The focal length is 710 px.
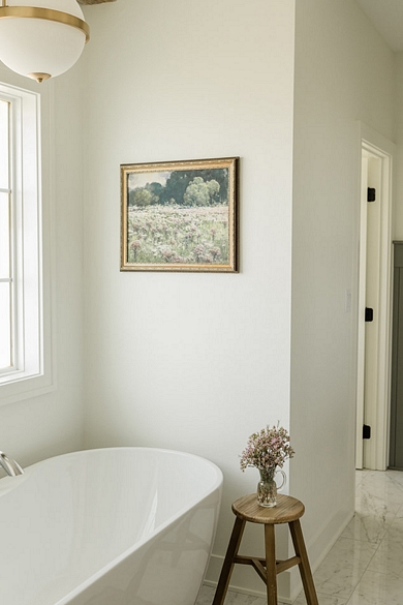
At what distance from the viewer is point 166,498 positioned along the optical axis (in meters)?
2.91

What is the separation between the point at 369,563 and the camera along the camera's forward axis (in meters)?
3.25

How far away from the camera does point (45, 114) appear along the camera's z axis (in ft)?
9.96

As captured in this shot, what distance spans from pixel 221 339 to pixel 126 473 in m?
0.68

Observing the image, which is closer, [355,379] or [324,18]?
[324,18]

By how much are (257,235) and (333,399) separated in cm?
101

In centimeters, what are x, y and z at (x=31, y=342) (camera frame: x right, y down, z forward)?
(-73, 17, 308)

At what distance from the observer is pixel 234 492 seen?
298 cm

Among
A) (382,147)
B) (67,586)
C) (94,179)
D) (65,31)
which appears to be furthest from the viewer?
(382,147)

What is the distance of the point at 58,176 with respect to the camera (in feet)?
10.3

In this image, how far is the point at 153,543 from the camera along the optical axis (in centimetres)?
213

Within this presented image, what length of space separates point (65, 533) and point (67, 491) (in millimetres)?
161

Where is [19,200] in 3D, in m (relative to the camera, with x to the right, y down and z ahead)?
(-0.78, -0.44, 3.05)

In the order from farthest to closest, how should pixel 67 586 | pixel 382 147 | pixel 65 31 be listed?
pixel 382 147 → pixel 67 586 → pixel 65 31

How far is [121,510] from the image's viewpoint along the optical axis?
2944 millimetres

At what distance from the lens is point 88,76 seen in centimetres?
326

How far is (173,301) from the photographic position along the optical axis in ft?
10.1

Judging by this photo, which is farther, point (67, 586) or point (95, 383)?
point (95, 383)

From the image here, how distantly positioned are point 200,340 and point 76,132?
1122 millimetres

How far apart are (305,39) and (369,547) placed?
235cm

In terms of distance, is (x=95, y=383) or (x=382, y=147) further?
(x=382, y=147)

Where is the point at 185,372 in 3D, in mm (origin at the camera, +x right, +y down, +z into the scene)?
(-69, 304, 3081)

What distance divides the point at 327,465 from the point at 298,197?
1314 mm
